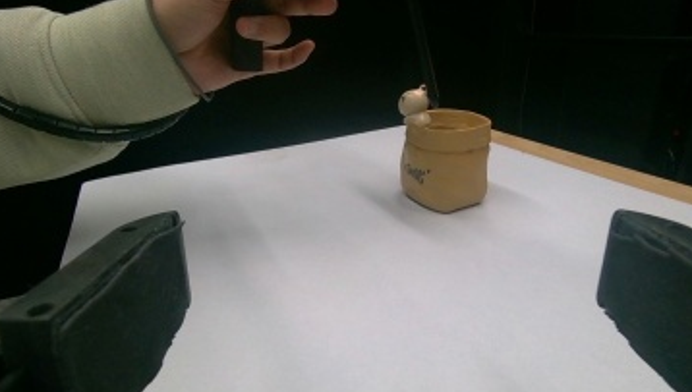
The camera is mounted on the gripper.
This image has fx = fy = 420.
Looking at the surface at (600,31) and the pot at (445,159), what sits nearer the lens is the pot at (445,159).
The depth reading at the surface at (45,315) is 0.053 m.
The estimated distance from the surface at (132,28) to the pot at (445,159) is 0.252 m.
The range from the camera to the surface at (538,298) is 0.262 m.
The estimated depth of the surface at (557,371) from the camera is 0.208 m.
